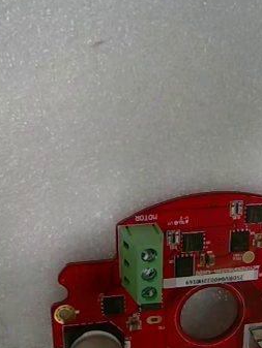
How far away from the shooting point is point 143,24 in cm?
9.4

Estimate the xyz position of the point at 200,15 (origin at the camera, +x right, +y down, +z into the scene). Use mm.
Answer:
(16, -37, 96)

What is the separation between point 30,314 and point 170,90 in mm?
73

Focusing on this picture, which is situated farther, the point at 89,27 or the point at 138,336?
the point at 138,336

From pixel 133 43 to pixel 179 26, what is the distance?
12 mm

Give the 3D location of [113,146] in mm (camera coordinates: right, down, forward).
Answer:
(-4, -7, 103)

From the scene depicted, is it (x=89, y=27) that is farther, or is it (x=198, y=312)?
(x=198, y=312)

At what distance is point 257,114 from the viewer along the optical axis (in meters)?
0.11

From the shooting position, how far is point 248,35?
0.10 metres

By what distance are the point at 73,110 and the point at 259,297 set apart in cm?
7.7

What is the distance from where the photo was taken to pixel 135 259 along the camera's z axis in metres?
0.10

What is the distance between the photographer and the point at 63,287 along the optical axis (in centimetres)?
11.3

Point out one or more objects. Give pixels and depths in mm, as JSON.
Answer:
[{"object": "circuit board", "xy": [210, 268], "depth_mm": 116}]

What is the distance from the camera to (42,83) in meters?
0.09

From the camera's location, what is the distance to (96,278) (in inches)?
4.36

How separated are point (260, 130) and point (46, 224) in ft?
0.20

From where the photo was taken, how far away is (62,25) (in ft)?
0.30
